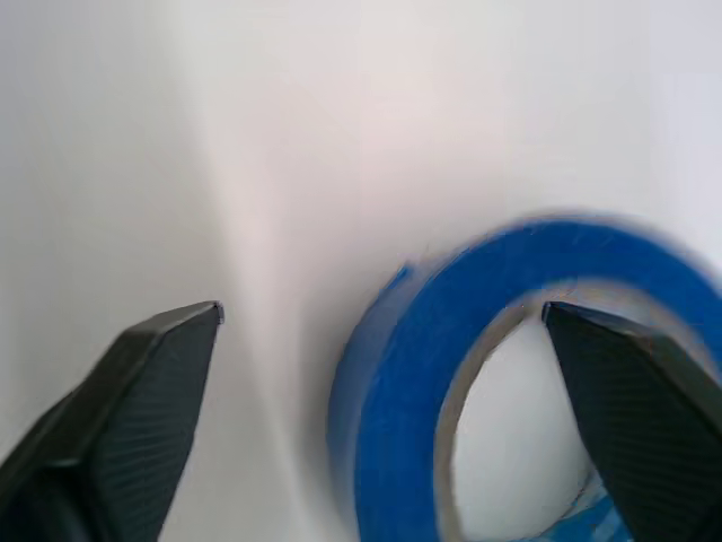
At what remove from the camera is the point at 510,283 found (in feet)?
0.32

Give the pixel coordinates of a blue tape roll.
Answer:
(496, 374)

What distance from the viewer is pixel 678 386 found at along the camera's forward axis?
0.06 metres

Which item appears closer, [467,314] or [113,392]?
[113,392]

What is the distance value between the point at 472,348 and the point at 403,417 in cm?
2.1

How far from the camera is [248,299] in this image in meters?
0.11

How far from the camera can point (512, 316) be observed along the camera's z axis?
3.97 inches

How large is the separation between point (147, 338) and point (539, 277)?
8.0 cm

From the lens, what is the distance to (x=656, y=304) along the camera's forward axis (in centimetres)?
10.9

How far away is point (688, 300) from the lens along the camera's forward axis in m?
0.11

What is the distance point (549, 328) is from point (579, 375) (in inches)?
0.48

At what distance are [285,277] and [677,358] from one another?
0.08 meters

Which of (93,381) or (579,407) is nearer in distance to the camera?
(93,381)

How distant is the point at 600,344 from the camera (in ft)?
0.26

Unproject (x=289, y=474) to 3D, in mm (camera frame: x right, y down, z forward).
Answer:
(-16, 47, 103)

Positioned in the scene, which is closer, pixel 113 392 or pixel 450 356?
pixel 113 392

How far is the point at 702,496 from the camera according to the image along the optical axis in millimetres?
60

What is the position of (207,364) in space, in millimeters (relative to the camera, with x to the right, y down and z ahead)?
(-31, 19, 92)
